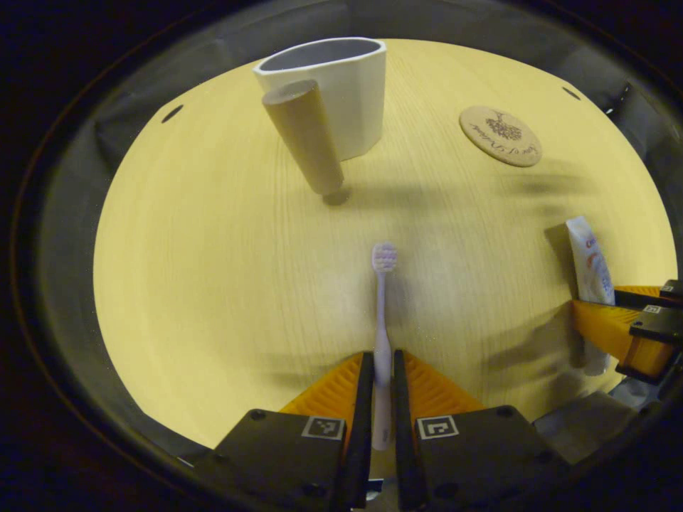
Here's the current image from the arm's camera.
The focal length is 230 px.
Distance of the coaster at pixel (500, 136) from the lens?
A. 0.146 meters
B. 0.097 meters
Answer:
A
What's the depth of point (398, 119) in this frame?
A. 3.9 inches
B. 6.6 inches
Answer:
B
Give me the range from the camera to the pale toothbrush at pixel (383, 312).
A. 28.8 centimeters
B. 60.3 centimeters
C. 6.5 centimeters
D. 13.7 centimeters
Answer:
D
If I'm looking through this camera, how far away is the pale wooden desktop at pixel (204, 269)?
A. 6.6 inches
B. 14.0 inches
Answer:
A
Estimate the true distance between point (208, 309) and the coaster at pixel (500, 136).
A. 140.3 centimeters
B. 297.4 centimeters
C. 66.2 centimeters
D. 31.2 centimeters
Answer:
D
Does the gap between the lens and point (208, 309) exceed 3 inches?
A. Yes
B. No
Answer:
A
